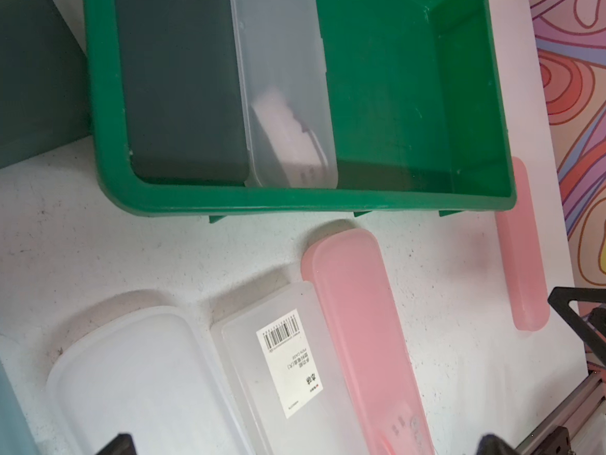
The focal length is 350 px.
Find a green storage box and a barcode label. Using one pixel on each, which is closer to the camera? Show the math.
Green storage box: at (417, 116), depth ≈ 36.8 cm
Barcode label: at (283, 339), depth ≈ 21.9 cm
Comparison: 21.9 < 36.8
Closer: barcode label
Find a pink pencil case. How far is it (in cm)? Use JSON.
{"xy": [341, 261], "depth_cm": 26.9}
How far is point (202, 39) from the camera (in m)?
0.20
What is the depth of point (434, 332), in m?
0.35
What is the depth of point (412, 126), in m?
0.36
